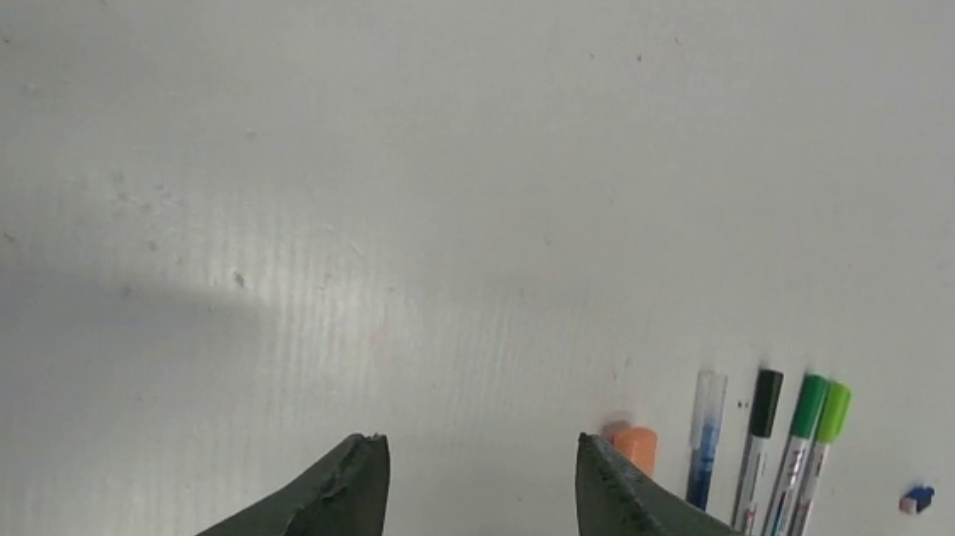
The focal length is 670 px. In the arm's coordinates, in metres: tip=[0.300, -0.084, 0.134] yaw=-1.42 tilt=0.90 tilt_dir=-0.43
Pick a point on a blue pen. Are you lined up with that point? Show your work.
Blue pen: at (709, 384)
Where the gripper would land if lowered straight down: (304, 373)
Error right in the image ≈ 0.229 m
Error up in the image ≈ -0.028 m
Image right, in the arm's axes = (cos(yaw), sin(yaw)) = (cos(-1.42), sin(-1.42)) = (0.150, -0.989)
Image up, in the arm's axes = (-sin(yaw), cos(yaw)) = (0.989, 0.150)
Move = error right · image right + error up · image up = 0.229 · (0.150, -0.989) + (-0.028) · (0.989, 0.150) = (0.007, -0.231) m
New position = tip + move = (0.300, -0.084) + (0.007, -0.231) = (0.307, -0.315) m
Length of the move = √(0.007² + (-0.231)²) = 0.231 m
Lined up (within 0.02 m)? 0.231 ≥ 0.02, so no
